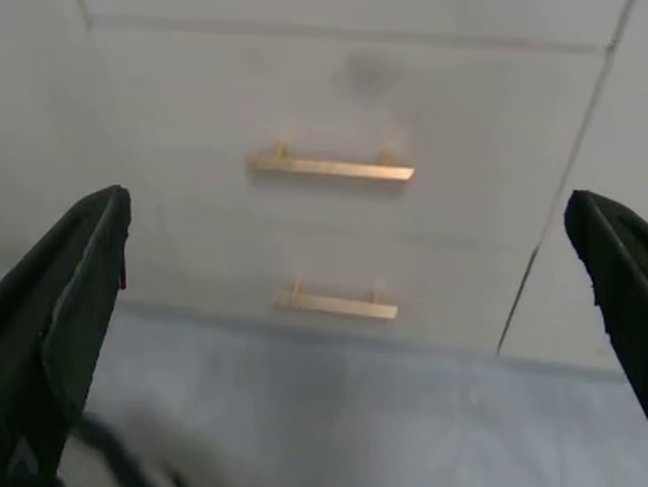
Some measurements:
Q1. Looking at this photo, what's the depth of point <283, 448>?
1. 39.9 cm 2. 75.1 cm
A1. 2.

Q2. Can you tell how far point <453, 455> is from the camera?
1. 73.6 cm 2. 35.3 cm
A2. 1.

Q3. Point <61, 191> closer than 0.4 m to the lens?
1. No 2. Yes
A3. 1.

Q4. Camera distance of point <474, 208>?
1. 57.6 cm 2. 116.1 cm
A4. 1.

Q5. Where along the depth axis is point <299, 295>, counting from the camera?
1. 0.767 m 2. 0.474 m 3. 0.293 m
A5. 1.

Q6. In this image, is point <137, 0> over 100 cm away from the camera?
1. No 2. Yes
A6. 1.

